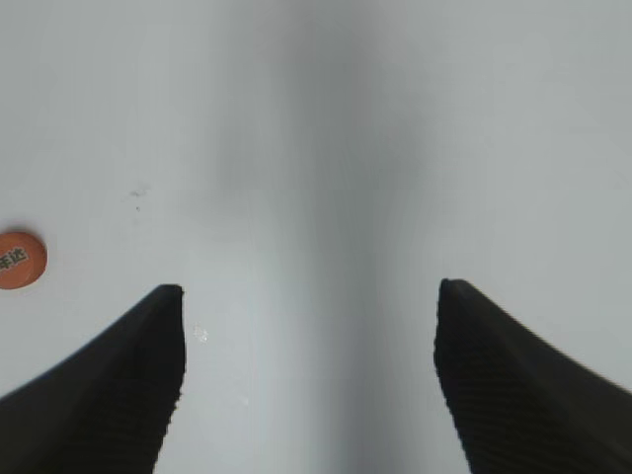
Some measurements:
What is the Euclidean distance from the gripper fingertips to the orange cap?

Around 19.6 cm

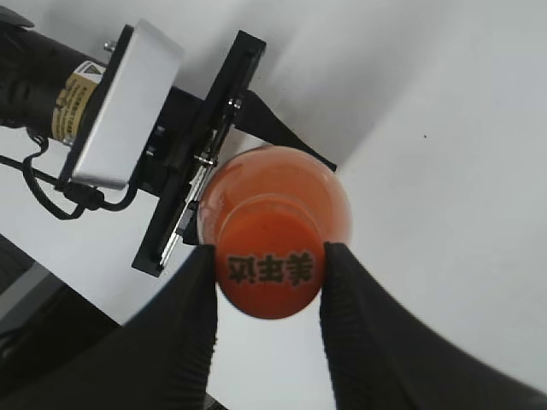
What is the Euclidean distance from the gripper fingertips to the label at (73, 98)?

Around 17.2 cm

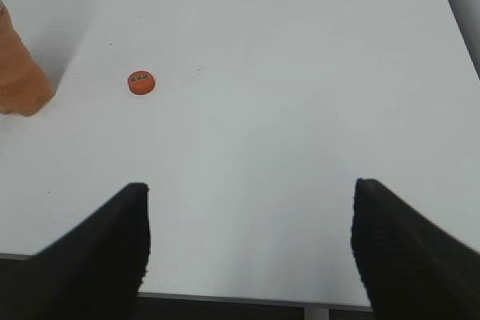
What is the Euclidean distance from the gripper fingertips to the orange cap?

Around 36.7 cm

